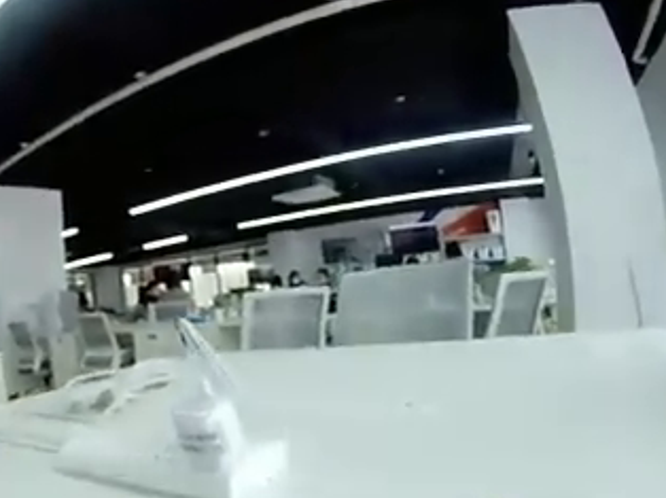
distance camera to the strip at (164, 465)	29.4 cm
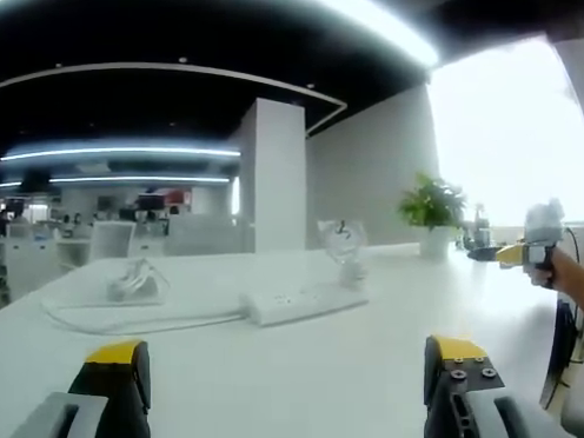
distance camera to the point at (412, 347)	21.6 cm
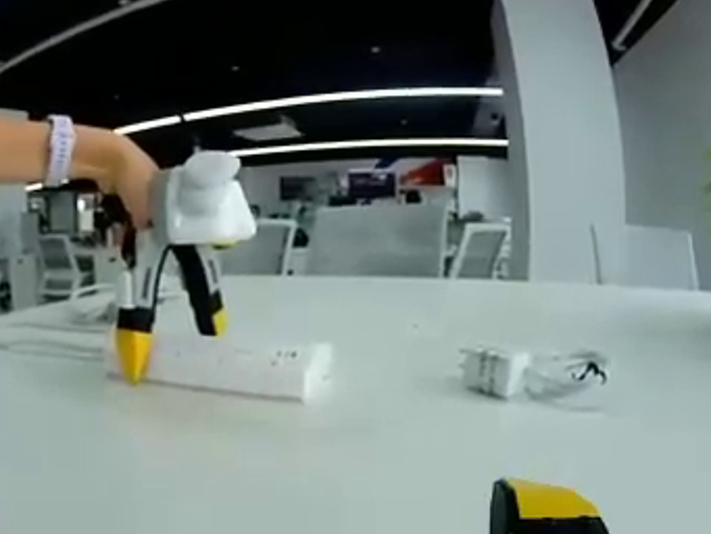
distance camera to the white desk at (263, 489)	20.6 cm
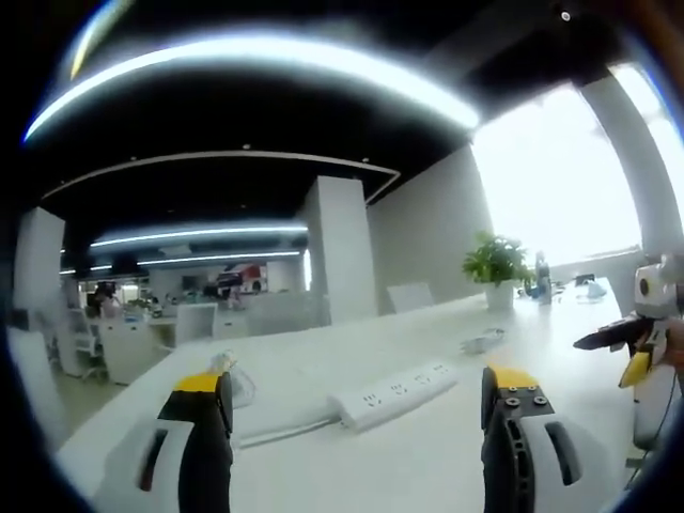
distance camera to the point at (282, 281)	464.7 cm
